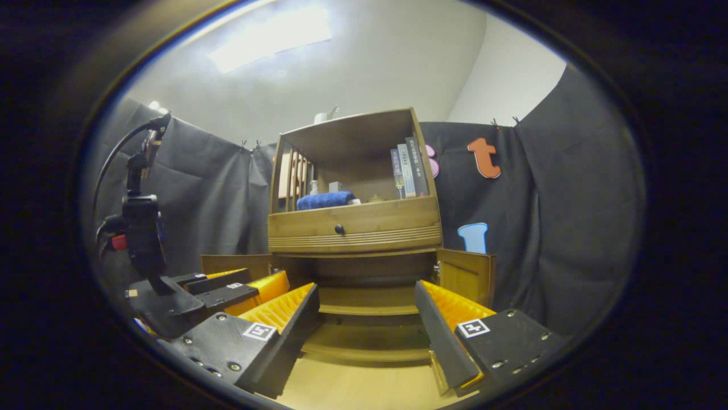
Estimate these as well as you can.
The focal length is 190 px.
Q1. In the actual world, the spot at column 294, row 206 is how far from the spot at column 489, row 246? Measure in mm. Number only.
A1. 987

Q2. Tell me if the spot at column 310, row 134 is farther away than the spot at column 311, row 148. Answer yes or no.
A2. no

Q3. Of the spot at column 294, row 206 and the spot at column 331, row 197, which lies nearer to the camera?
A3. spot at column 331, row 197

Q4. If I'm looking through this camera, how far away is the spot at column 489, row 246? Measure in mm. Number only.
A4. 732

